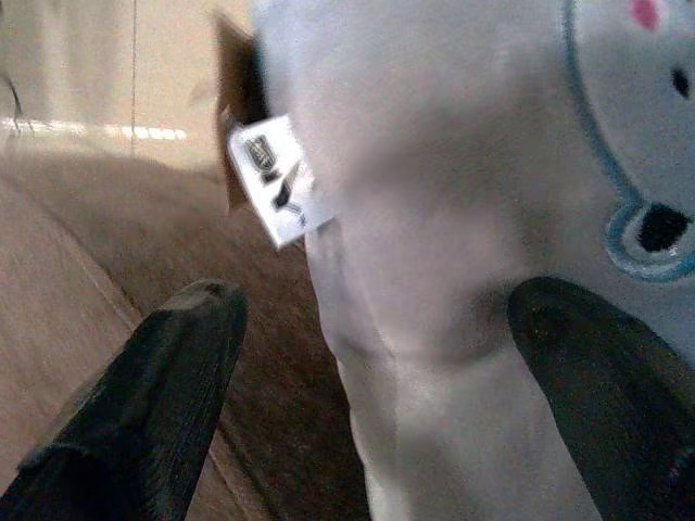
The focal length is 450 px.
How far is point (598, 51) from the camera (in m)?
0.088
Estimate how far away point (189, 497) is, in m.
0.079
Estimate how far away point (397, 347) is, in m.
0.113
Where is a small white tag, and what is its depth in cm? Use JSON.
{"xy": [266, 152], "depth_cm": 11.4}
